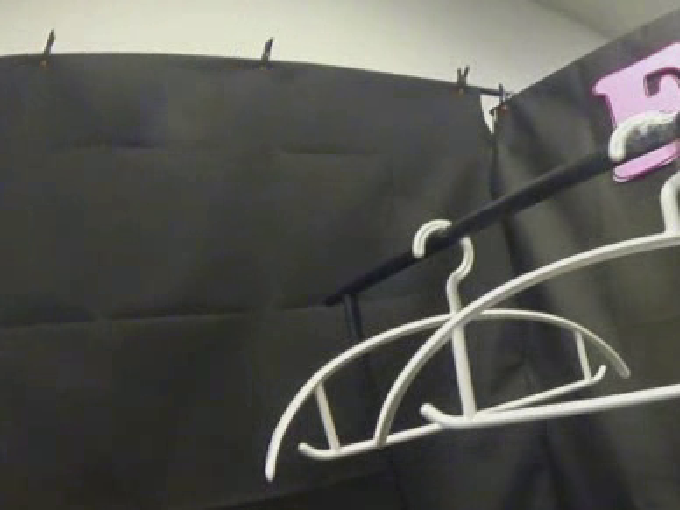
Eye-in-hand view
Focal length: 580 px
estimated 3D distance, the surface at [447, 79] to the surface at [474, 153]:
0.30 metres.
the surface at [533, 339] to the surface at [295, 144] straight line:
0.71 metres.
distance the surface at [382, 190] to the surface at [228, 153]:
0.38 metres.
